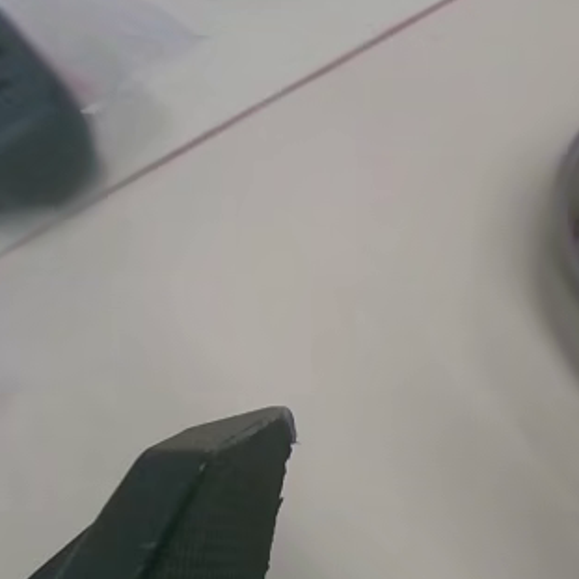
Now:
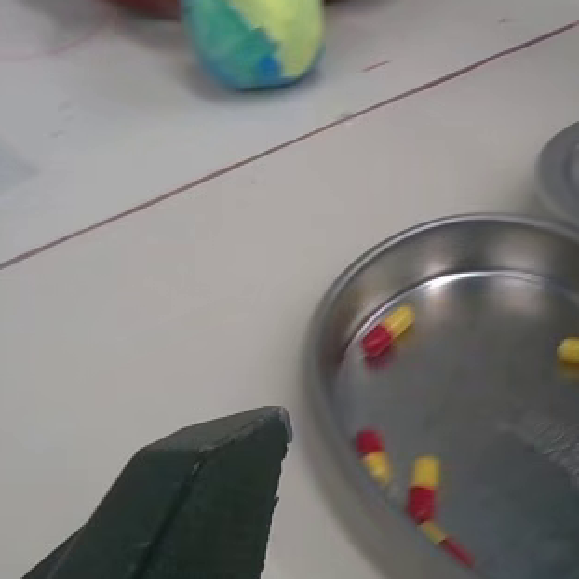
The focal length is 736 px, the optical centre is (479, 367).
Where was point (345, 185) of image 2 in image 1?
[545, 32]
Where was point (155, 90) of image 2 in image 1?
out of view
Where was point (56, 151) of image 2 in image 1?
[218, 16]
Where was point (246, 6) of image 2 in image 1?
out of view
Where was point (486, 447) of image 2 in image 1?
out of view
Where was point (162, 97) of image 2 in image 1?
out of view
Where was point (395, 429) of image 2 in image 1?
out of view
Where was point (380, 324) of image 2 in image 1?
out of view
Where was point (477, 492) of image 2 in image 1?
out of view
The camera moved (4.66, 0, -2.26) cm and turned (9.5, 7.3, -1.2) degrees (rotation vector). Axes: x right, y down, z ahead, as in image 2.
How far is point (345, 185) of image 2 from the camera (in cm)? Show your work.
Match in image 1: (545, 32)
Lens distortion: small
With the camera's turn undone = (545, 32) rotated by (-9.5, -7.3, 1.2) degrees = (455, 172)
Disparity in x = 455 - 345 = 110 px
Pixels from centre = 455 - 479 = -24 px
Depth = (focal length × move right - pixels from centre × move ahead) / disparity = (736 × 4.66 - (-24) × (-2.26)) / 110 = (3429.76 - 54.24) / 110 = 3375.52 / 110 = 30.7 cm
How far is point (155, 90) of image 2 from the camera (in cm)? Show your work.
Match in image 1: out of view, so can't triangulate
Depth by eye ≈ 36.1 cm
